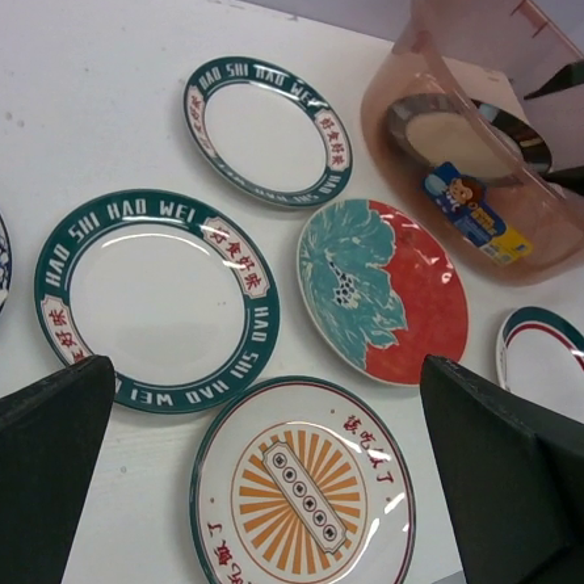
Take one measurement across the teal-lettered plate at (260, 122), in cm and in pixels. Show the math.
True span: about 19.7 cm
Edge pixels: (189, 80), (345, 184)
Span in pixels = sqrt((345 - 189)^2 + (184 - 80)^2) = 187 px
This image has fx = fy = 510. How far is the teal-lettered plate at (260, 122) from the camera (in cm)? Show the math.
Depth = focal length * true span / span in pixels = 510 * 19.7 / 187 = 53.7 cm
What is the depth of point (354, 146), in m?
0.625
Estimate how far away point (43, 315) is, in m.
0.366
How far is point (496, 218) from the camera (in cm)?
54.9
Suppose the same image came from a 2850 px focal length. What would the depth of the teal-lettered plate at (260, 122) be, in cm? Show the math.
Depth = focal length * true span / span in pixels = 2850 * 19.7 / 187 = 300.2 cm
